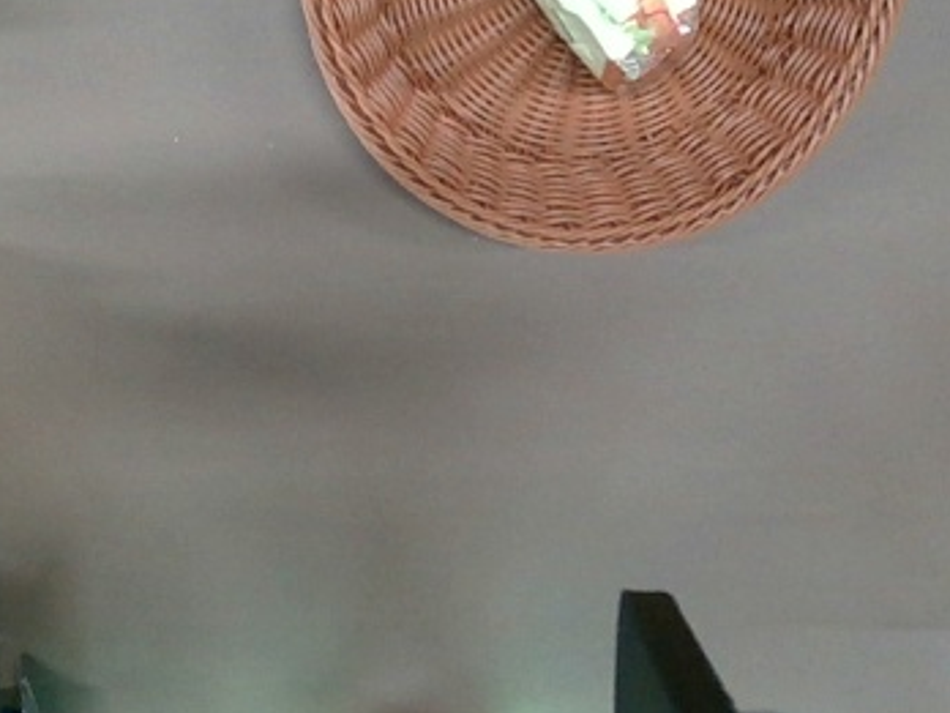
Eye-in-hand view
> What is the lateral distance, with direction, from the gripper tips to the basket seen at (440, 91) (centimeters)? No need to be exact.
right 4cm
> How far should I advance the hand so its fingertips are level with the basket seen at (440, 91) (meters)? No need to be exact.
~0.43m
